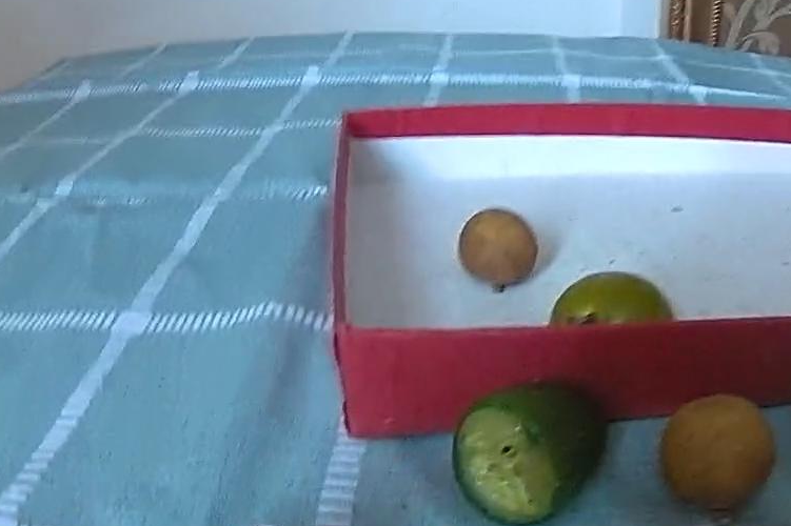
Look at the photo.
[request] Is the green cut fruit at (525,448) less than 2 centimetres wide from edge to edge? Yes or no?
[reply] No.
[request] Going by the photo, to move the red box at (752,216) to where the brown round fruit at (495,244) is, would you go right or left?
[reply] Left.
[request] i want the red box at (752,216) where the green cut fruit at (525,448) is. how far left/right, up/down and forward/back in camera terms? Roughly is fine.
[reply] Left by 11 centimetres, down by 8 centimetres, back by 16 centimetres.
[request] Does the brown round fruit at (495,244) measure under 5 centimetres across? Yes or no?
[reply] Yes.
[request] With the brown round fruit at (495,244) as the fixed target, is the green cut fruit at (525,448) moved down or up in the image?
[reply] Up.
[request] Is the brown round fruit at (495,244) closer to the camera or farther from it than the green cut fruit at (525,448)?
[reply] Farther.
